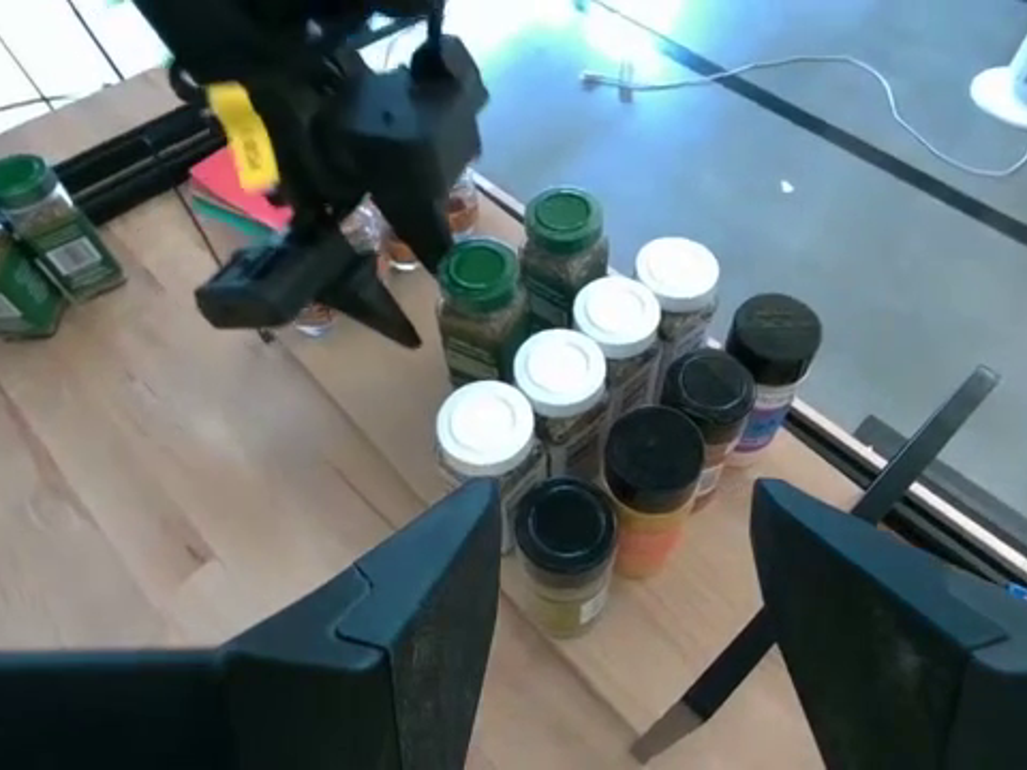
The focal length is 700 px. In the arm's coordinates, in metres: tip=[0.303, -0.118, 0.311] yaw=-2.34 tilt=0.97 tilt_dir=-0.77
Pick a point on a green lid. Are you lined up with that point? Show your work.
Green lid: at (563, 217)
Where the gripper would land if lowered vertically: (583, 761)
Gap right in the picture ≈ -0.011 m
Gap up in the picture ≈ 0.255 m
Picture right, in the arm's axes = (cos(yaw), sin(yaw)) = (cos(-2.34), sin(-2.34)) = (-0.696, -0.718)
Picture up, in the arm's axes = (-sin(yaw), cos(yaw)) = (0.718, -0.696)
Move = gap right · picture right + gap up · picture up = -0.011 · (-0.696, -0.718) + 0.255 · (0.718, -0.696) = (0.191, -0.170) m
Target = tip + move = (0.303, -0.118) + (0.191, -0.170) = (0.494, -0.288) m
Distance to move = √(0.191² + (-0.170)²) = 0.256 m
Lined up (within 0.02 m)? 0.256 ≥ 0.02, so no
